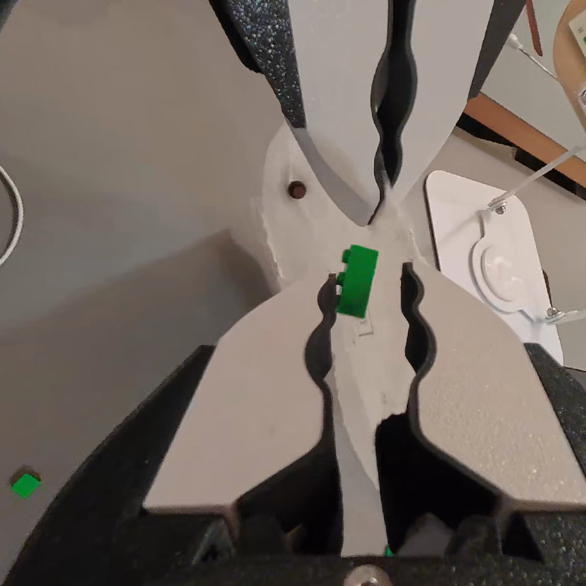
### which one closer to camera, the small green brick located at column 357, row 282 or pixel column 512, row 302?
small green brick located at column 357, row 282

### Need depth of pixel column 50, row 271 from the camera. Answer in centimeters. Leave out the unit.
26.0

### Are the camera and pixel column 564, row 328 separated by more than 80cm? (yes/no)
No

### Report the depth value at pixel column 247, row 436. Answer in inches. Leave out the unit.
3.0

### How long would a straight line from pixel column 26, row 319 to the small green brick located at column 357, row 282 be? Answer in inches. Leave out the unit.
7.7

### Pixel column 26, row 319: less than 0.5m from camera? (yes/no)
Yes

